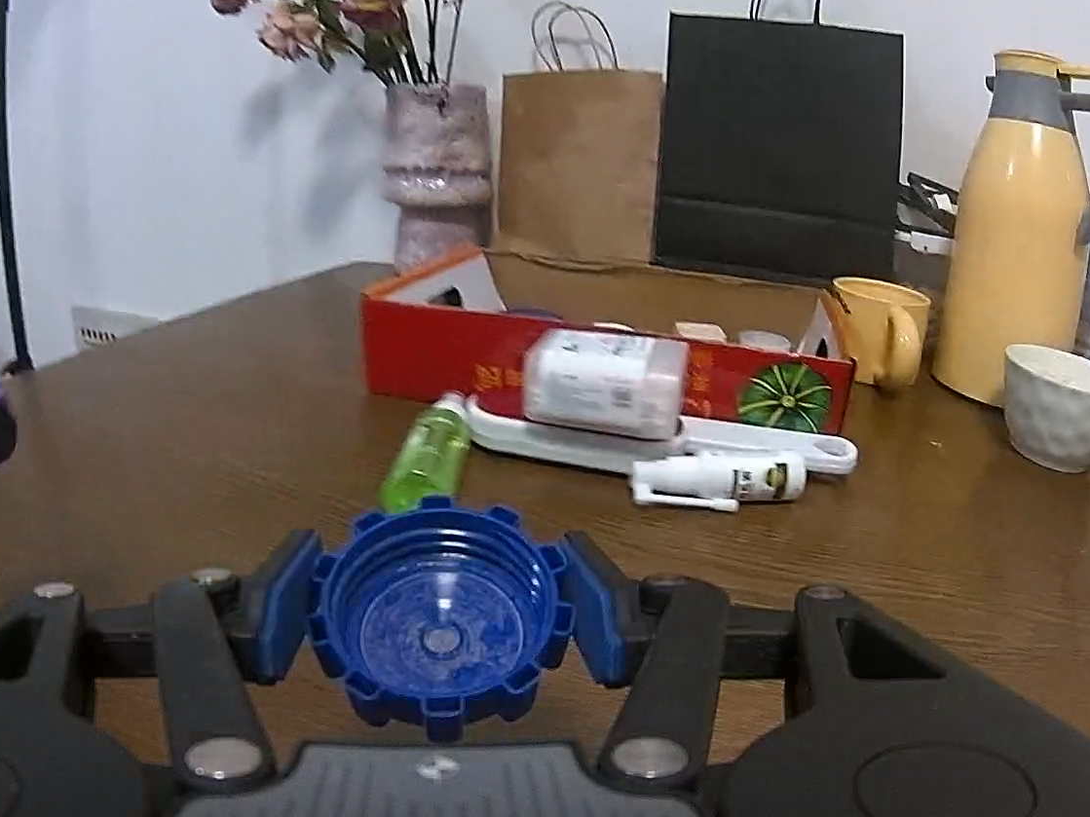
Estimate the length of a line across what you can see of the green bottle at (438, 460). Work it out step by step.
Real size ≈ 3.4 cm
Edges: (403, 442), (461, 472)
Apparent size = √((461 − 403)² + (472 − 442)²) = 65 px
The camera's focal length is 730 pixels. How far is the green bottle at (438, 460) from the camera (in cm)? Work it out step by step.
Depth = focal length × real size / apparent size = 730 × 3.4 / 65 = 38.2 cm
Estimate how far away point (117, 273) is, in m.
1.31
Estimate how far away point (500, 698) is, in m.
0.11
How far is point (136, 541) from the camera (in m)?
0.33
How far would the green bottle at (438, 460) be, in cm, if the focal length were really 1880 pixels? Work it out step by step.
Depth = focal length × real size / apparent size = 1880 × 3.4 / 65 = 98.3 cm
